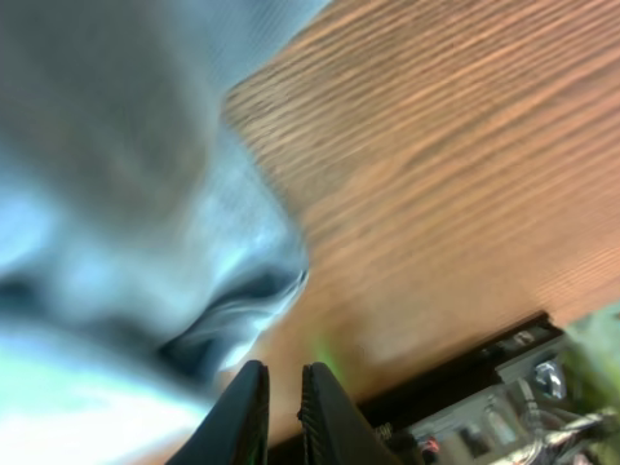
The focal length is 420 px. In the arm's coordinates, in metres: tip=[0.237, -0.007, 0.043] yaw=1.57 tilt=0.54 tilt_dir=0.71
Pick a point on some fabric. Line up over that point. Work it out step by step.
Fabric: pixel (91, 260)
Going straight down, the gripper lands at: (224, 230)
Gap right in the picture: about -0.038 m
Gap up in the picture: about 0.003 m
Picture right, in the arm's axes = (cos(yaw), sin(yaw)) = (cos(1.57), sin(1.57)) = (0.001, 1.000)
Picture up, in the arm's axes = (-sin(yaw), cos(yaw)) = (-1.000, 0.001)
Move = gap right * picture right + gap up * picture up = -0.038 * (0.001, 1.000) + 0.003 * (-1.000, 0.001) = (-0.003, -0.038) m
Target = tip + move = (0.237, -0.007) + (-0.003, -0.038) = (0.234, -0.045) m
Distance to move = sqrt((-0.003)^2 + (-0.038)^2) = 0.038 m
Lined up to begin with (within 0.02 m)? 0.038 >= 0.02, so no
